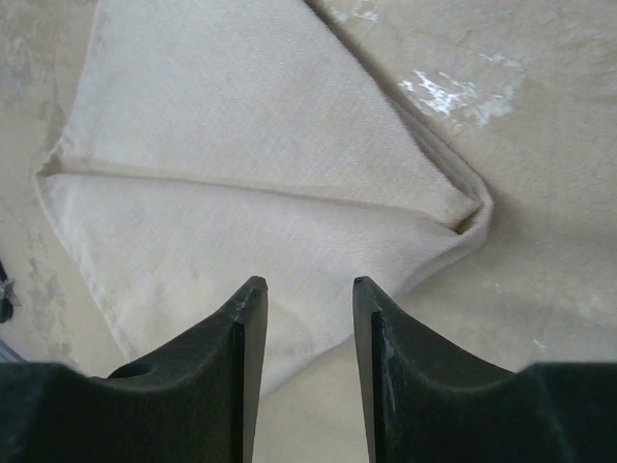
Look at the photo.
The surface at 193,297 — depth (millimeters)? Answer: 309 millimeters
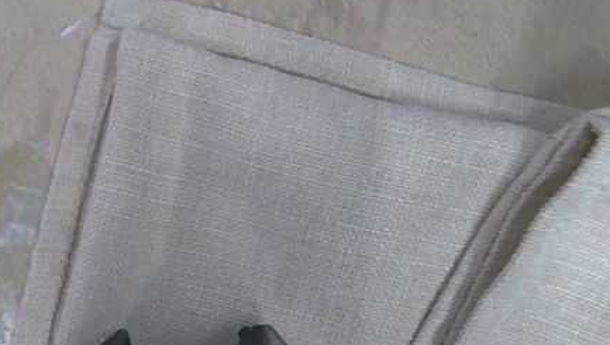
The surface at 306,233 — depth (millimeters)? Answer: 152 millimeters
